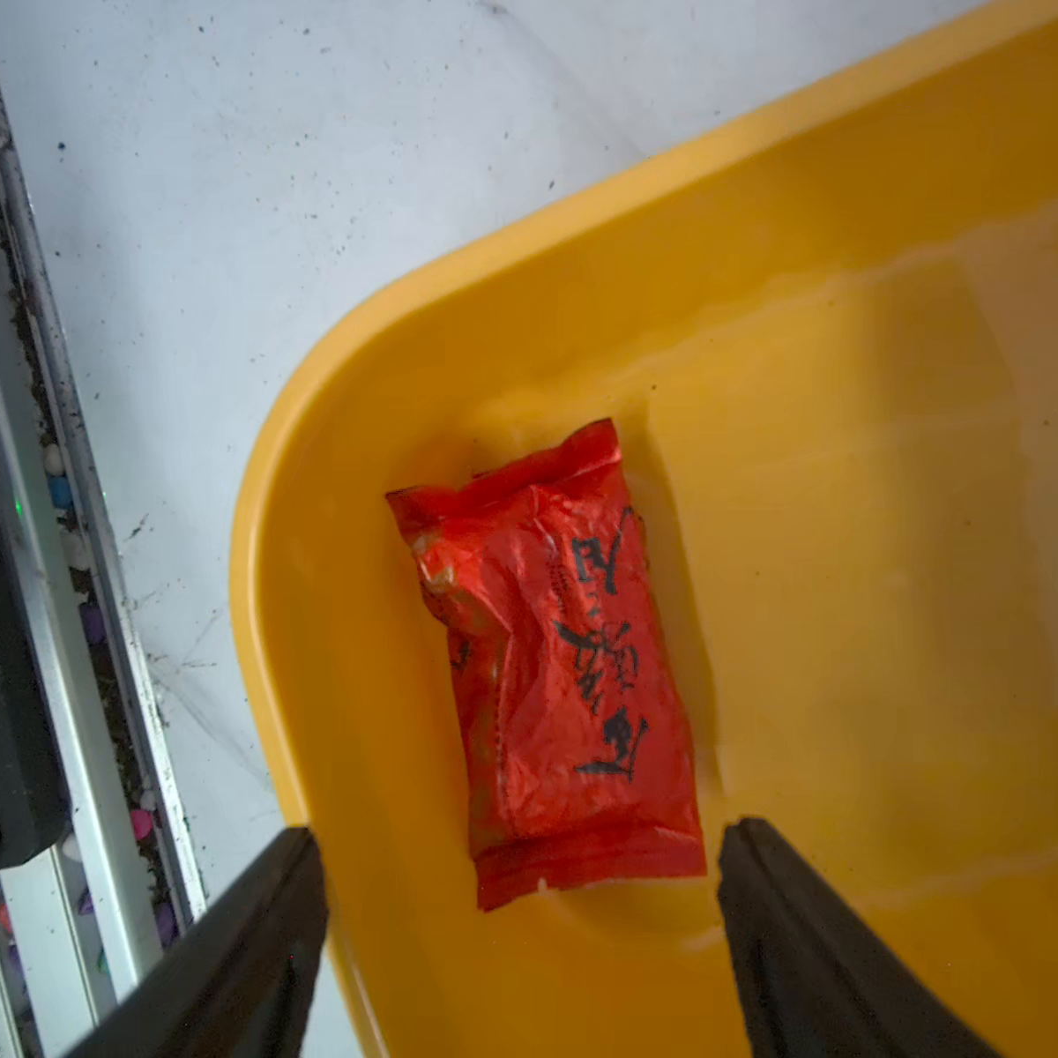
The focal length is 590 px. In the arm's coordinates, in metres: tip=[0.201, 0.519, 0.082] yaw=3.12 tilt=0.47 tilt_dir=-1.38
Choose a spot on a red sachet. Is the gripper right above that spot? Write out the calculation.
Red sachet: at (526, 545)
Spot straight below the gripper: (539, 762)
Gap right in the image ≈ -0.003 m
Gap up in the image ≈ 0.045 m
Image right, in the arm's axes = (cos(yaw), sin(yaw)) = (cos(3.12), sin(3.12)) = (-1.000, 0.022)
Image up, in the arm's axes = (-sin(yaw), cos(yaw)) = (-0.022, -1.000)
Move = gap right · image right + gap up · image up = -0.003 · (-1.000, 0.022) + 0.045 · (-0.022, -1.000) = (0.002, -0.045) m
Goal = tip + move = (0.201, 0.519) + (0.002, -0.045) = (0.203, 0.474) m
Distance to move = √(0.002² + (-0.045)²) = 0.045 m
Lined up (within 0.02 m)? 0.045 ≥ 0.02, so no
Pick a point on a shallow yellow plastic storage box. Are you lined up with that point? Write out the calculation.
Shallow yellow plastic storage box: at (967, 328)
Spot straight below the gripper: (539, 762)
Gap right in the image ≈ 0.098 m
Gap up in the image ≈ 0.093 m
Image right, in the arm's axes = (cos(yaw), sin(yaw)) = (cos(3.12), sin(3.12)) = (-1.000, 0.022)
Image up, in the arm's axes = (-sin(yaw), cos(yaw)) = (-0.022, -1.000)
Move = gap right · image right + gap up · image up = 0.098 · (-1.000, 0.022) + 0.093 · (-0.022, -1.000) = (-0.100, -0.091) m
Goal = tip + move = (0.201, 0.519) + (-0.100, -0.091) = (0.101, 0.428) m
Distance to move = √((-0.100)² + (-0.091)²) = 0.135 m
Lined up (within 0.02 m)? 0.135 ≥ 0.02, so no
